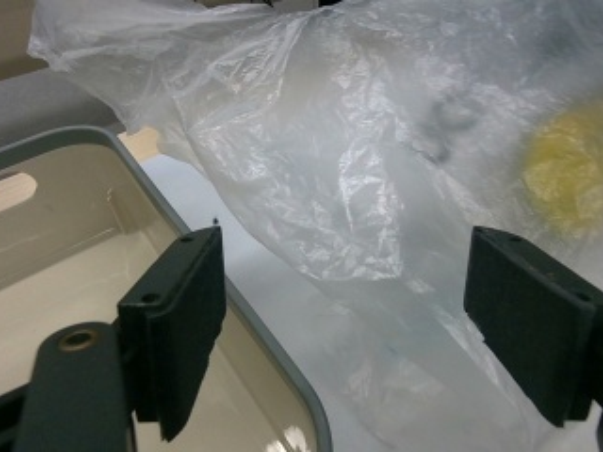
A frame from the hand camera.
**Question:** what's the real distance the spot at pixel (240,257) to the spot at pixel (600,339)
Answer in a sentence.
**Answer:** I'd say 247 mm.

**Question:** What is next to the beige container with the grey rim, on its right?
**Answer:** A crinkled, see-through plastic sheet or bag is next to the container.

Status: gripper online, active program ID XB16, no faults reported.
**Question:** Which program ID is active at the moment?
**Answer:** The active program ID is XB16.

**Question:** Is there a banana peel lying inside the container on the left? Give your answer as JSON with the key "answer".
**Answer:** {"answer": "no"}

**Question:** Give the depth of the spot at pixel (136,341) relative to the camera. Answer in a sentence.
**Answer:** Its depth is about 69 mm.

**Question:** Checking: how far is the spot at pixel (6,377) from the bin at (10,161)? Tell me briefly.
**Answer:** approx 129 mm

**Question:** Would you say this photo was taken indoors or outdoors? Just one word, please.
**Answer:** Indoors

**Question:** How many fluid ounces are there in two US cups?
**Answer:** There are 16 US fluid ounces in two US cups.

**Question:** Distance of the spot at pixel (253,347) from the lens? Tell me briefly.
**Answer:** Roughly 169 mm.

